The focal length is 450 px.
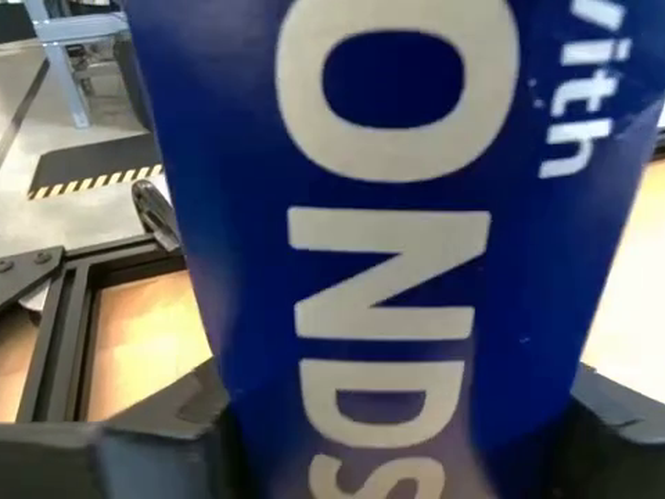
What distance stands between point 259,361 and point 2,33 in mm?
4638

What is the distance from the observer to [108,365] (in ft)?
0.780

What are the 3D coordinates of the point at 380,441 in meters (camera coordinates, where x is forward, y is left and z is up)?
(0.066, -0.007, -0.029)

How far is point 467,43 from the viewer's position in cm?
4.3

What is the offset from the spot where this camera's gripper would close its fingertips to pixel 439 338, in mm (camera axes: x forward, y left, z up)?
(-51, -3, 9)

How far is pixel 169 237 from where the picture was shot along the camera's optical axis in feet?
0.923

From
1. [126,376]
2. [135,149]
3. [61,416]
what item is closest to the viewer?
[61,416]

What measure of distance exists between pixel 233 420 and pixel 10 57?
501.2cm

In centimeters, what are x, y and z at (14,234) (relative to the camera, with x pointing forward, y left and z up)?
(189.0, 134.8, 6.1)

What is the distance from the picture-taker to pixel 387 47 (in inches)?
1.70

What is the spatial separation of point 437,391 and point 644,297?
0.830 feet

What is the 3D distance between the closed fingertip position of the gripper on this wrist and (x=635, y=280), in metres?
0.231

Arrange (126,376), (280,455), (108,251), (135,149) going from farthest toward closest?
(135,149), (108,251), (126,376), (280,455)

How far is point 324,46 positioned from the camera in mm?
43

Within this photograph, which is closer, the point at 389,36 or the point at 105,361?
the point at 389,36

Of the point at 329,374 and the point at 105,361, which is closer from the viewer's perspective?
the point at 329,374

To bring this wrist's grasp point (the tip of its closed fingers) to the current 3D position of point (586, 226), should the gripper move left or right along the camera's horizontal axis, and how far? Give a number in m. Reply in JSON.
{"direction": "right", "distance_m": 0.019}

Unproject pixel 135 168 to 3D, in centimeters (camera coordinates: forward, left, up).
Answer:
(228.0, 100.4, 41.1)

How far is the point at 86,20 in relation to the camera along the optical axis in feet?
7.869

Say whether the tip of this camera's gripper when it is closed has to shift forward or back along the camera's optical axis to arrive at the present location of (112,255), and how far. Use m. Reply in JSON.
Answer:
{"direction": "forward", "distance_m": 0.166}

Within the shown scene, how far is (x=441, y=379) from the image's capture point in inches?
2.41

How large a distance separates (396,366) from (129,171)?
2.460 meters

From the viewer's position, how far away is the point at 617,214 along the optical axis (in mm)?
52

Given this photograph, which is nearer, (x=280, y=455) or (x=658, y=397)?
(x=280, y=455)

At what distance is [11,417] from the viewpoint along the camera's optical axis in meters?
0.207
